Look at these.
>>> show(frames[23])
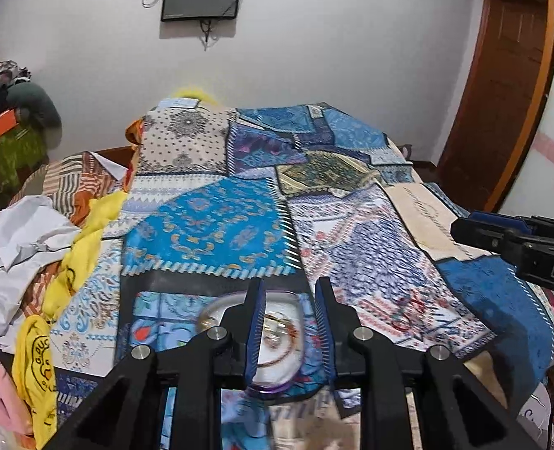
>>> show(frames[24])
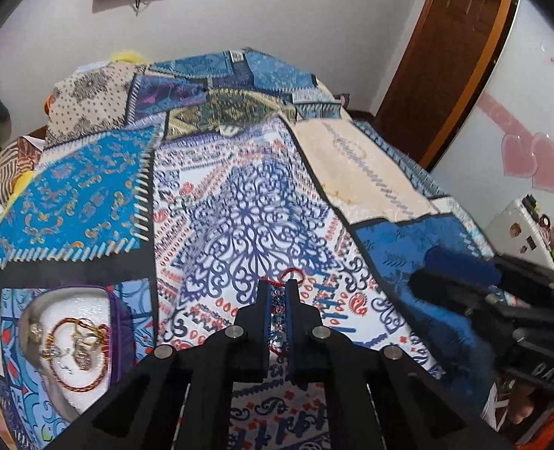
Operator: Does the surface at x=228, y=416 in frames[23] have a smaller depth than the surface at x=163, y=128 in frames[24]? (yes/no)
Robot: Yes
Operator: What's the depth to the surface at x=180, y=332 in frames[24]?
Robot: 10.8 centimetres
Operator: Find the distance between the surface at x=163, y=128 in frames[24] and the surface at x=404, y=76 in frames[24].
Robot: 205.6 centimetres
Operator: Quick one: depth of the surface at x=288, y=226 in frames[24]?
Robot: 15.9 centimetres
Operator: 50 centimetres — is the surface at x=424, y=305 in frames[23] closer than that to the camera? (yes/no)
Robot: Yes
